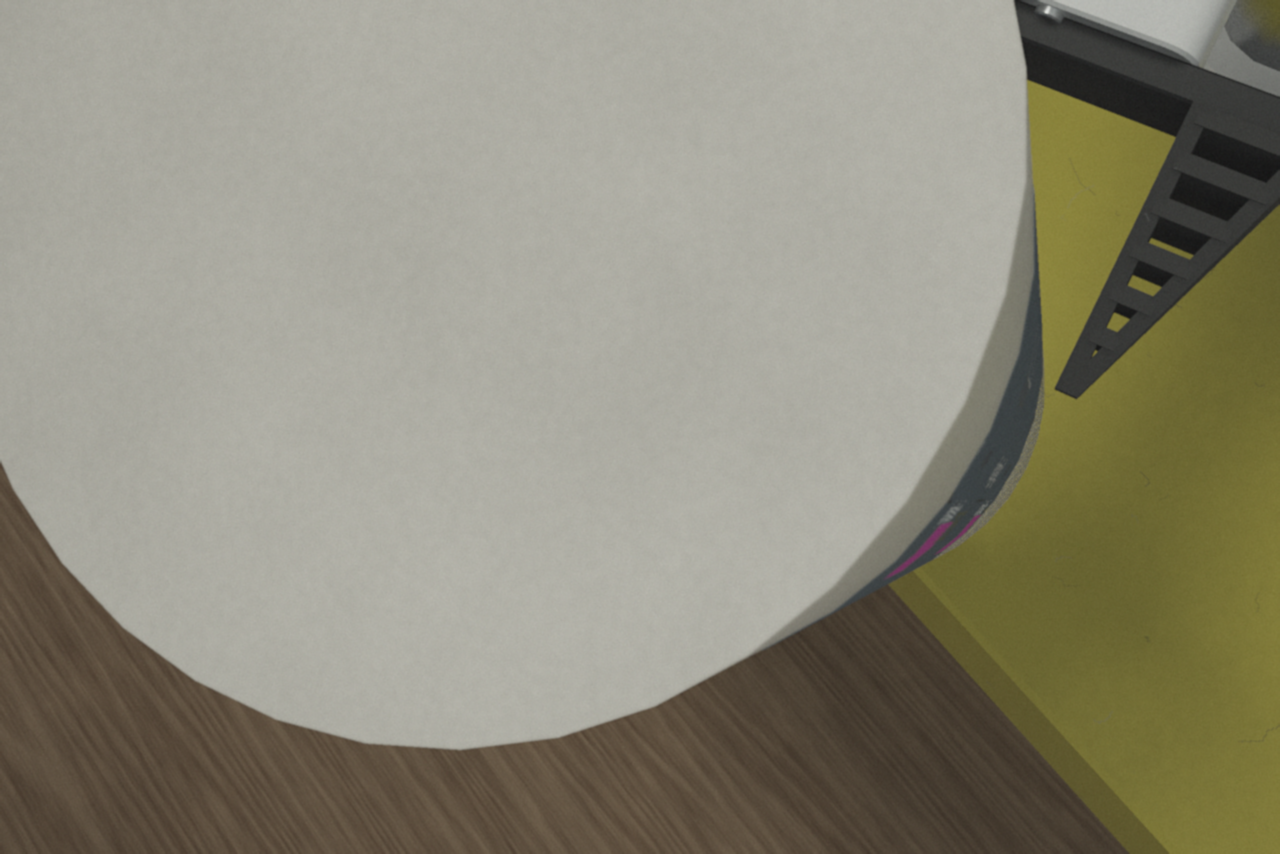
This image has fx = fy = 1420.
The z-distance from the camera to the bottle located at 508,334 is 10 centimetres.
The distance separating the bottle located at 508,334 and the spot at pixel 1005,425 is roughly 7 centimetres.
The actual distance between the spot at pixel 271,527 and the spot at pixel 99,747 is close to 124 centimetres.
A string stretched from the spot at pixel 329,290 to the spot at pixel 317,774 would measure 119 centimetres.
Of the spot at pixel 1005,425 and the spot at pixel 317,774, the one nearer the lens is the spot at pixel 1005,425.
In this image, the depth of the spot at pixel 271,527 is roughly 11 centimetres.
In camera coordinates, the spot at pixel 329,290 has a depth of 11 centimetres.
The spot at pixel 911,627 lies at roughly 130 centimetres from the camera.
